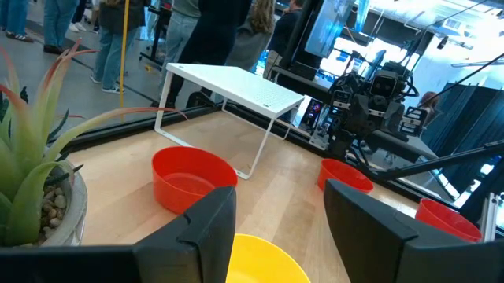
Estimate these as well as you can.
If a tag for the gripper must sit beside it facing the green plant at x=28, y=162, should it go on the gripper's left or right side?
Left.
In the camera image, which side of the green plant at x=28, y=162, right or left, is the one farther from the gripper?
Left.
